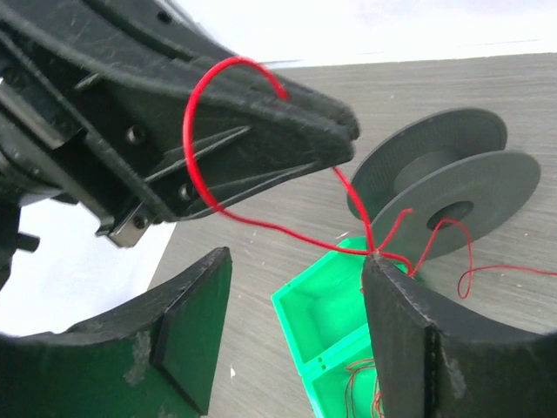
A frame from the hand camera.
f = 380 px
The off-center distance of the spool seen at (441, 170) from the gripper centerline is 5.1 in to the right.
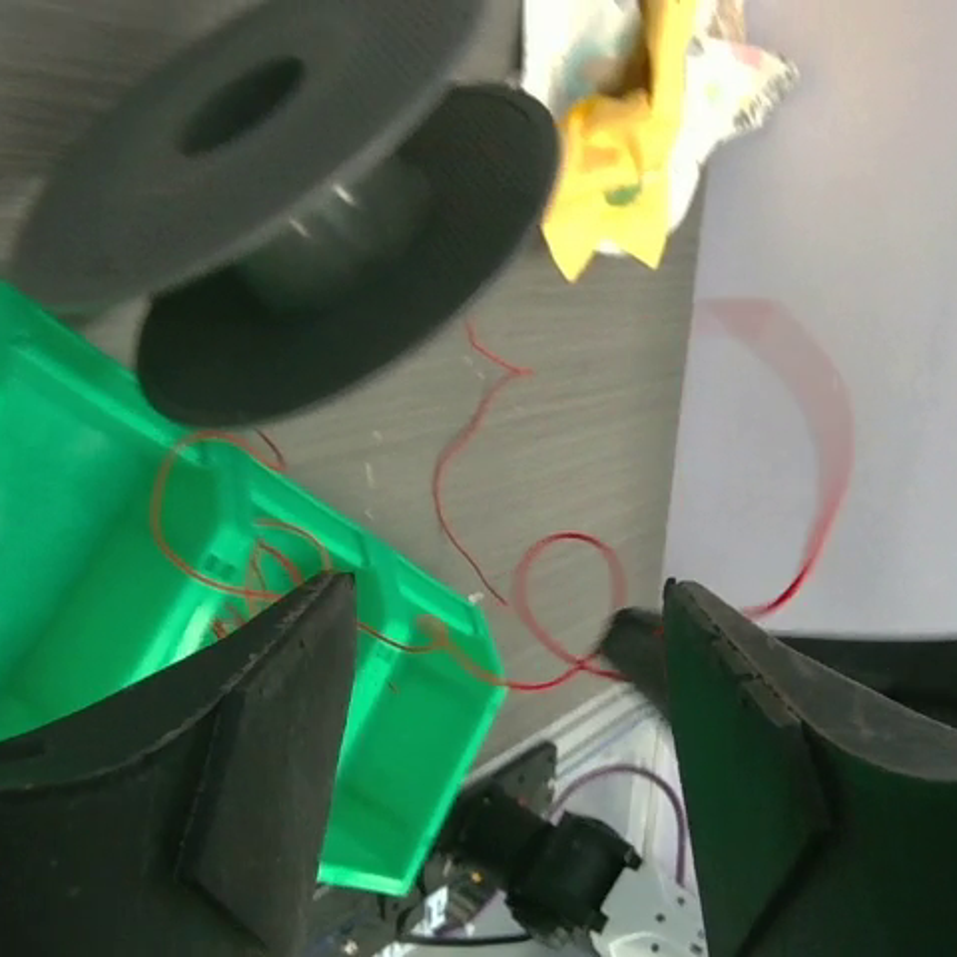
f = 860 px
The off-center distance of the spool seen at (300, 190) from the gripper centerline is 2.3 in to the left.
